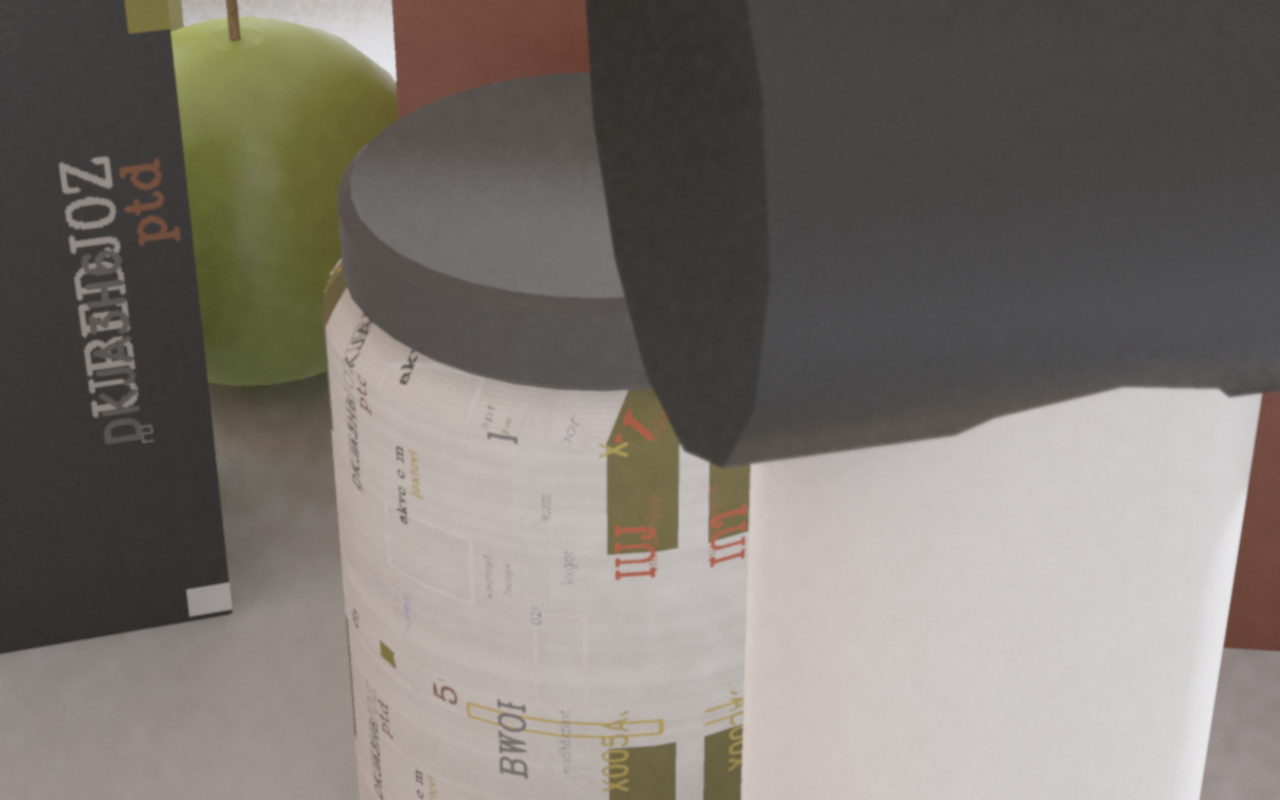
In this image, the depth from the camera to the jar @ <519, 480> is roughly 35.0cm.
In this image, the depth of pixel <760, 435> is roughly 20.6cm.
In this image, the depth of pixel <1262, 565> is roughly 46.3cm.
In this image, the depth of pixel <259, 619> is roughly 48.1cm.
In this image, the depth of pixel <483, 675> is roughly 37.1cm.
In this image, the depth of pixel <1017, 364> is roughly 20.4cm.
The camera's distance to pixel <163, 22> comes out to 41.7cm.
